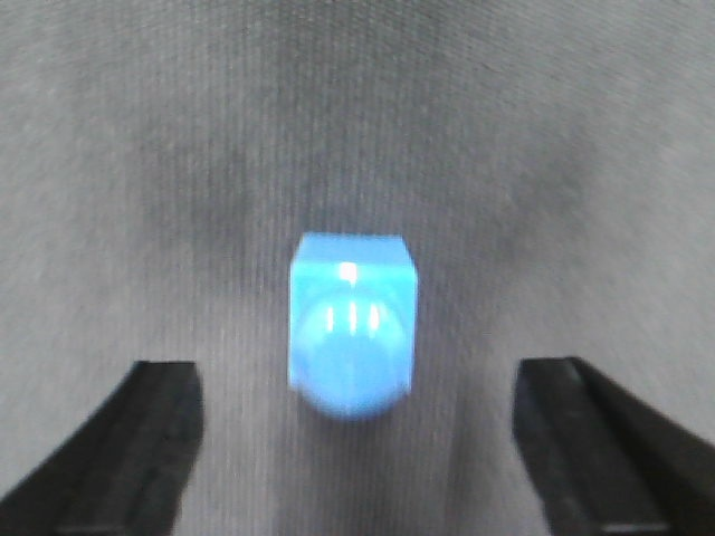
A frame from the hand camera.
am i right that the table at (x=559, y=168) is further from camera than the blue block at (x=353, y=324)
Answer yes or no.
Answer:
yes
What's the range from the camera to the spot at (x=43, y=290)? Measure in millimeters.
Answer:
Estimated at 165 millimeters.
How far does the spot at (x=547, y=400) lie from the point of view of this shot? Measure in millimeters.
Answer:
I'd say 92 millimeters.
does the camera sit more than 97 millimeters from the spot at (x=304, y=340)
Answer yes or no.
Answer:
yes
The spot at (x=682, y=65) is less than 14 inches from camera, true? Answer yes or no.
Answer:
yes
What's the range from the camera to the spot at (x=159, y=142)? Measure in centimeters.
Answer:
Looks like 15.5 centimeters.
